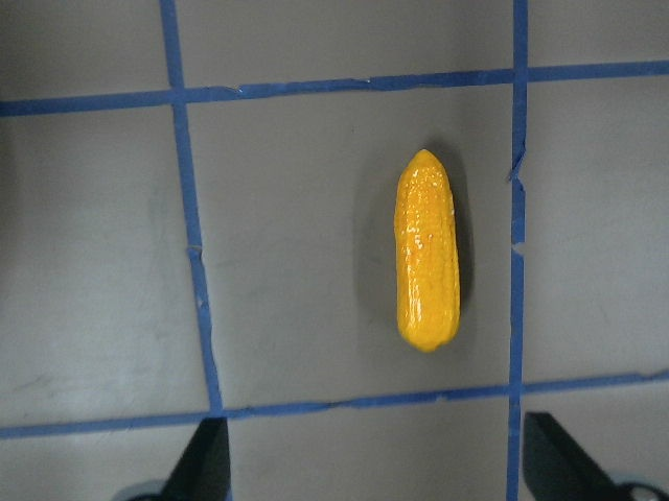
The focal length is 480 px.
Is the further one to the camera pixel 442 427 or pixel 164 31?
pixel 442 427

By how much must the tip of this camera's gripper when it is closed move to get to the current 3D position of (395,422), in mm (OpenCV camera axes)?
(33, 80, 225)

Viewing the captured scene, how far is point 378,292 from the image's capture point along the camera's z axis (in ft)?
1.184

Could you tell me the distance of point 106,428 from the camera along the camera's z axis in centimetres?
37.1

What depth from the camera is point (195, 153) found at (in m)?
0.332

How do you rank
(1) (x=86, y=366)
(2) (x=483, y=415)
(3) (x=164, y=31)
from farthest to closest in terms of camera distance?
1. (2) (x=483, y=415)
2. (1) (x=86, y=366)
3. (3) (x=164, y=31)

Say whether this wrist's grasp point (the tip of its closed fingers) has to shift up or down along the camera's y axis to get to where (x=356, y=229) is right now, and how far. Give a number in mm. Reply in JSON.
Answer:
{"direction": "up", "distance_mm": 73}

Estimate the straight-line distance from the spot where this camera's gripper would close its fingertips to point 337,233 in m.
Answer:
0.203

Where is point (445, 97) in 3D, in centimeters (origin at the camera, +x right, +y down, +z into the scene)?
(7.2, -10.3, 33.3)

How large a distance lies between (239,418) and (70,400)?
0.419ft

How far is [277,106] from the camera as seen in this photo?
0.328 metres

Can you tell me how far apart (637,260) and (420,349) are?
7.19 inches

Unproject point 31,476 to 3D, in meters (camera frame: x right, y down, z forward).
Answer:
(-0.243, 0.180, 0.376)

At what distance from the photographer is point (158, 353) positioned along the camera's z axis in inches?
14.20

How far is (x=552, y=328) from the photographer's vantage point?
1.230ft

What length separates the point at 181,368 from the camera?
1.196 ft

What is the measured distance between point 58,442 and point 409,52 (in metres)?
0.390

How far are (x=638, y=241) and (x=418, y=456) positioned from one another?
0.786ft

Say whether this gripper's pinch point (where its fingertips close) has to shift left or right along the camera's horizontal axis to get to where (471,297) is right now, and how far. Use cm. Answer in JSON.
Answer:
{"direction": "right", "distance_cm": 8.8}

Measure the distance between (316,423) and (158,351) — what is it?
5.25 inches

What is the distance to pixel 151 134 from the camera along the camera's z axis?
1.073 feet

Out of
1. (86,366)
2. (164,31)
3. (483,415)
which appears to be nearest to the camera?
(164,31)

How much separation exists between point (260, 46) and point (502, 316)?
0.860 ft

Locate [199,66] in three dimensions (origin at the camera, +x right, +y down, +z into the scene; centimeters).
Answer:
(-9.4, -12.0, 32.0)

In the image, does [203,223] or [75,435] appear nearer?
[203,223]

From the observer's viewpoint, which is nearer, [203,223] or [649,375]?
[203,223]

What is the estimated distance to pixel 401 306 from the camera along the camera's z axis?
1.092 feet
